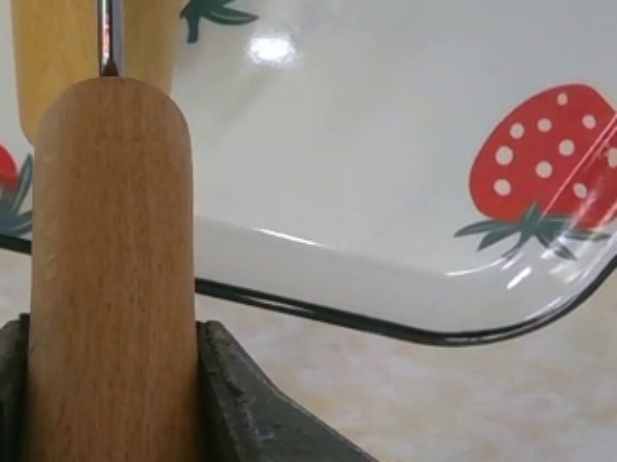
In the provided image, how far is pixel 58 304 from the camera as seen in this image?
11.7 centimetres

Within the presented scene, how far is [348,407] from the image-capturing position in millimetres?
357

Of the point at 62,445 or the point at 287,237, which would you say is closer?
the point at 62,445

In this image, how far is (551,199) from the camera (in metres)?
0.28

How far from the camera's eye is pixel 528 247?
292 mm

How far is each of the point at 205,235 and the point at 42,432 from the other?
0.570ft

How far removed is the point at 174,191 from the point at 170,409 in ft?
0.13

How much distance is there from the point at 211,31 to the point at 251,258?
0.09 meters

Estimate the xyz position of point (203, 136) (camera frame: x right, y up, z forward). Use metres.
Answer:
(-0.033, 0.029, 0.253)

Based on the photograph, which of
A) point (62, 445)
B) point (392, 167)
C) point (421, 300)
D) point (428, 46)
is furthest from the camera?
point (421, 300)

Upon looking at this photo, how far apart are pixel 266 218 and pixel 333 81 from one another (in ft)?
0.18

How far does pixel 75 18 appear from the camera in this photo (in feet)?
0.56

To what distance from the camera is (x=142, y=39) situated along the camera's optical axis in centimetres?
17.6

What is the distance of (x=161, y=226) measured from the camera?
0.13 m

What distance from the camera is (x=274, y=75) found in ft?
0.79

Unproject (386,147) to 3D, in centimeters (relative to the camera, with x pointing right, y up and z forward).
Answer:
(2.2, 2.5, 26.0)

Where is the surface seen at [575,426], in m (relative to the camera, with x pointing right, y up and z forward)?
(0.107, -0.081, 0.369)

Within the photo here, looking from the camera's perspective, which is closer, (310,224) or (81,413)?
(81,413)

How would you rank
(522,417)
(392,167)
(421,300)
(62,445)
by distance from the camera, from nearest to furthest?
(62,445) < (392,167) < (421,300) < (522,417)

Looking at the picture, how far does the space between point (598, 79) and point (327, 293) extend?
0.354 ft

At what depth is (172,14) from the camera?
18.2 centimetres

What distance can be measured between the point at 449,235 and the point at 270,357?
0.09 meters

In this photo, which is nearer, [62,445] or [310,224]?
[62,445]
